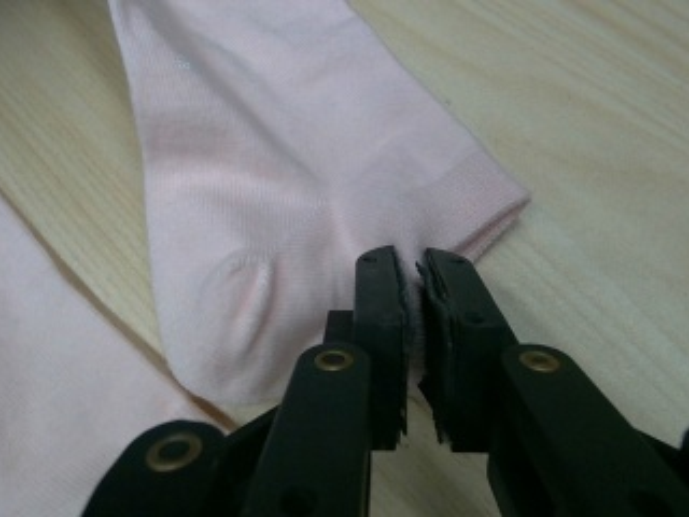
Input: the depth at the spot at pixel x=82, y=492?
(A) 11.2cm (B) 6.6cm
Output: A
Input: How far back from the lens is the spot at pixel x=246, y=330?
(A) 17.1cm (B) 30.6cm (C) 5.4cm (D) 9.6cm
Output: D
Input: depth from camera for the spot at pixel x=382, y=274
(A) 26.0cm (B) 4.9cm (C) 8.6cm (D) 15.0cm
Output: C
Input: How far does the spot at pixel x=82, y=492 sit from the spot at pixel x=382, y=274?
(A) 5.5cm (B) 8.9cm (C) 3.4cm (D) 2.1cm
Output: B
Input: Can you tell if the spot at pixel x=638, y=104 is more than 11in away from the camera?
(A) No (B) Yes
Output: A
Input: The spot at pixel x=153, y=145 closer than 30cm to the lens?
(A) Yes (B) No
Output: A
